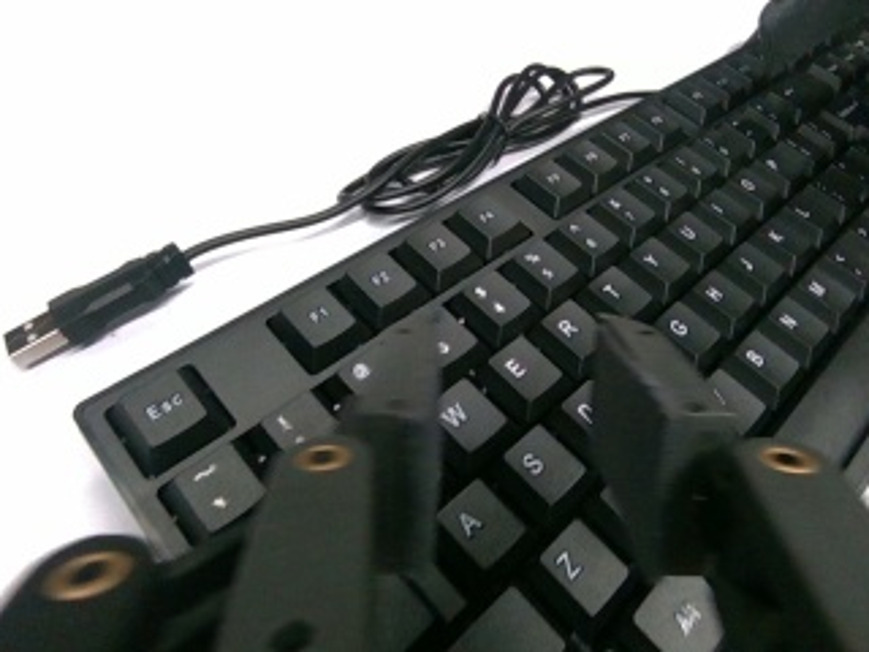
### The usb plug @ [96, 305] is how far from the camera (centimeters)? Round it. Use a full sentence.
The usb plug @ [96, 305] is at a depth of 15 cm.

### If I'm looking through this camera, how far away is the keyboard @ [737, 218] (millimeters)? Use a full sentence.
In camera coordinates, the keyboard @ [737, 218] has a depth of 184 mm.

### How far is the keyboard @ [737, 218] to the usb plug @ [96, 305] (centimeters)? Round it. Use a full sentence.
Measured point to point, the keyboard @ [737, 218] and the usb plug @ [96, 305] are 18 cm apart.

